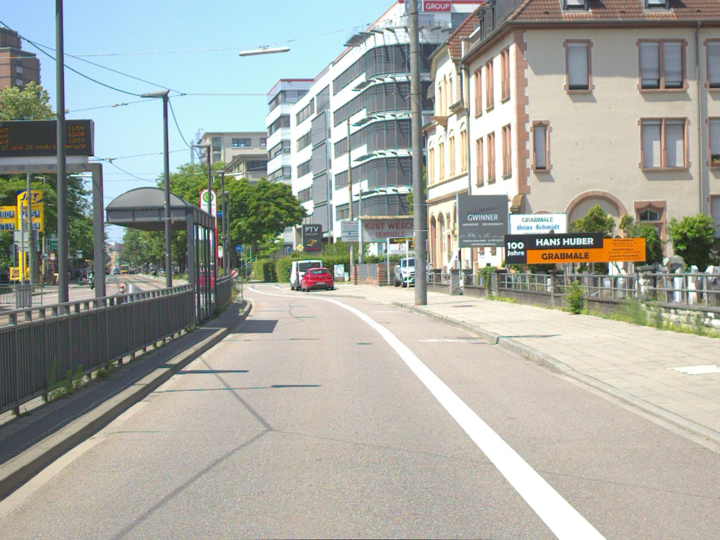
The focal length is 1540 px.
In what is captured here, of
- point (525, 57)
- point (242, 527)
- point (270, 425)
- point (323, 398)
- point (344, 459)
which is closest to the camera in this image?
point (242, 527)

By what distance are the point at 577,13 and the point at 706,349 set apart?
44.6m

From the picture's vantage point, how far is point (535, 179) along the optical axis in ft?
214

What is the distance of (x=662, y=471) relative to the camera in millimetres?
11039

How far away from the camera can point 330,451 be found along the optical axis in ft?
40.0

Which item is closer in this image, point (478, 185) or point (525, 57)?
point (525, 57)

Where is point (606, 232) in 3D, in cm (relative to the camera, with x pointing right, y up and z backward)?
(840, 125, -5259)

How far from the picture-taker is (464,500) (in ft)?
32.0

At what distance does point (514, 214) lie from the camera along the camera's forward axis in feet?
214

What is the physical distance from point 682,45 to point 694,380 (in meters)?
49.5

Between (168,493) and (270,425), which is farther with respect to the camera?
(270,425)

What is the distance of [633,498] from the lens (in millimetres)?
9741

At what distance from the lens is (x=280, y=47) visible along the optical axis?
170ft

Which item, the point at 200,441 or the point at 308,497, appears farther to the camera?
the point at 200,441

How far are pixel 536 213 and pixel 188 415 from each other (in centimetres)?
4069

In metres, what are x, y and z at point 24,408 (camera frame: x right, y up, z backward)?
(-2.96, -1.21, -13.63)

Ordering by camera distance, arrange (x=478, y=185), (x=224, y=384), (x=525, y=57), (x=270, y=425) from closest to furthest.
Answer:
1. (x=270, y=425)
2. (x=224, y=384)
3. (x=525, y=57)
4. (x=478, y=185)

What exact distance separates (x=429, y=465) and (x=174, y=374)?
8814mm

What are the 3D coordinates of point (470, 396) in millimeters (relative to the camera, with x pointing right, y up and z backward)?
(1225, -1400, -17180)

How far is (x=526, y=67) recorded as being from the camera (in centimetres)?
6556

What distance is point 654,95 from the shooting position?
65.5m

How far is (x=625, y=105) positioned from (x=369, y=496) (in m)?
57.3

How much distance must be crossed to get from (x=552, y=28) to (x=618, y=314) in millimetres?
32836
